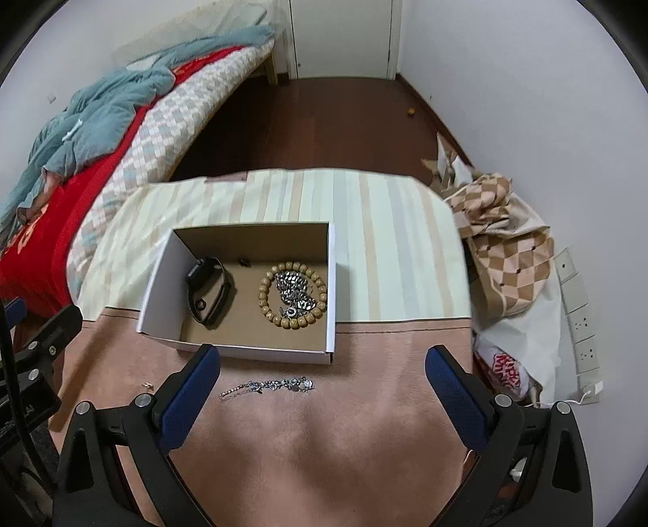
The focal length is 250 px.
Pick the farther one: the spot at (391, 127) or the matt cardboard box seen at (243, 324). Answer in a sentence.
When the spot at (391, 127) and the matt cardboard box seen at (243, 324) are compared by camera distance, the farther is the spot at (391, 127).
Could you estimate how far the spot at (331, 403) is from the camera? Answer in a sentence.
Measured from the camera, the spot at (331, 403) is 21.6 cm away.
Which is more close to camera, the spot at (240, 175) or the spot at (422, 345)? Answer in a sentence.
The spot at (240, 175) and the spot at (422, 345) differ in depth, and the closer of them is the spot at (422, 345).
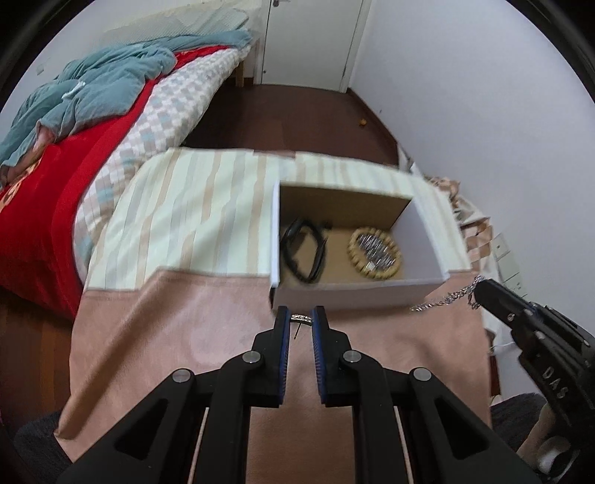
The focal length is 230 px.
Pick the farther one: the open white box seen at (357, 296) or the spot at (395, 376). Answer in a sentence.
When the open white box seen at (357, 296) and the spot at (395, 376) are compared by camera distance, the farther is the open white box seen at (357, 296).
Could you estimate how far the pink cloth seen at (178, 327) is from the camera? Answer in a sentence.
Measured from the camera, the pink cloth seen at (178, 327) is 20.2 cm away.
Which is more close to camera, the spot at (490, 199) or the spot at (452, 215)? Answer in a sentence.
The spot at (490, 199) and the spot at (452, 215) differ in depth, and the closer of them is the spot at (452, 215).
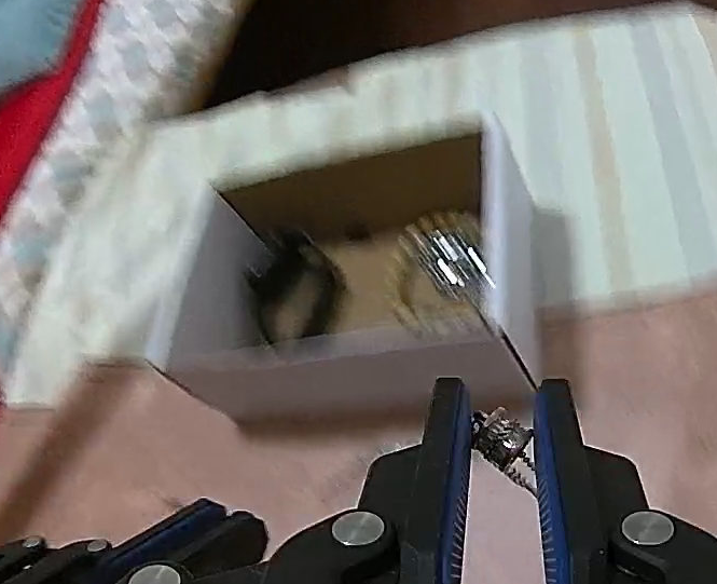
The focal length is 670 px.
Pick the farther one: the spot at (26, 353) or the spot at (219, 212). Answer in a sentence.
When the spot at (26, 353) and the spot at (219, 212) are compared by camera distance, the farther is the spot at (26, 353).
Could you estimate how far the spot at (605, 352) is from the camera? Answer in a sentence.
Measured from the camera, the spot at (605, 352) is 29.6 cm away.
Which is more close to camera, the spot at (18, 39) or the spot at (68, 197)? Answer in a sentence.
The spot at (18, 39) and the spot at (68, 197) differ in depth, and the closer of them is the spot at (68, 197).
